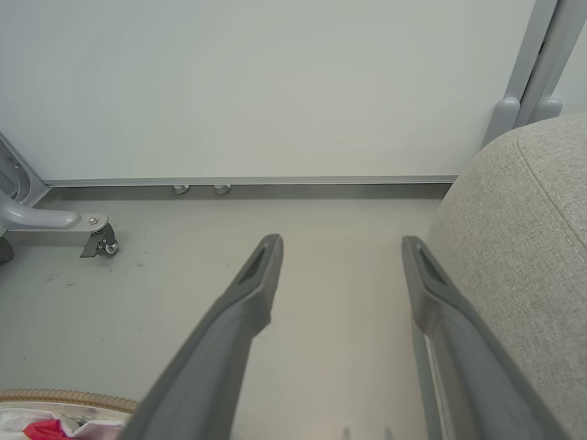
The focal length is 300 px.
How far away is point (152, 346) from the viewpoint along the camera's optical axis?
50.2 cm

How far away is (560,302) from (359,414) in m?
0.33

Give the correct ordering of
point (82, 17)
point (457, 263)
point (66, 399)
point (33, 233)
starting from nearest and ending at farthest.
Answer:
point (457, 263) < point (66, 399) < point (82, 17) < point (33, 233)

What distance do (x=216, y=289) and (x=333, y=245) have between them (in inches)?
8.98

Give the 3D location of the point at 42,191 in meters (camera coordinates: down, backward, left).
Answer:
(-0.065, -0.737, 0.569)

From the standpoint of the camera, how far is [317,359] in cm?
44.4

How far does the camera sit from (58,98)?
570mm

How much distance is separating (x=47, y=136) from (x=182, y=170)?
26.4cm

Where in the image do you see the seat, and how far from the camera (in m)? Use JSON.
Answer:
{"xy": [583, 245], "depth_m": 0.145}

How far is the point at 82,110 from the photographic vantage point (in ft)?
1.91

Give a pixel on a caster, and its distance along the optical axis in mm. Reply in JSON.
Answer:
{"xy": [99, 242], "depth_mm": 612}

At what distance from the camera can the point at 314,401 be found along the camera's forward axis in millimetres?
406

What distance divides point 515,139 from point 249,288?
25.9 centimetres

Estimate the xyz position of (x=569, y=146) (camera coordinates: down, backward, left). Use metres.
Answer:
(-0.052, -0.188, -0.196)

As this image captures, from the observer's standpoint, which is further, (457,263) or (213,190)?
(213,190)

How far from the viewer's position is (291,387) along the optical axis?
42.3cm

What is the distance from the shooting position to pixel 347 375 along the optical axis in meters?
0.42

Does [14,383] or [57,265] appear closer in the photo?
[14,383]

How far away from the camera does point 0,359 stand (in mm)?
526
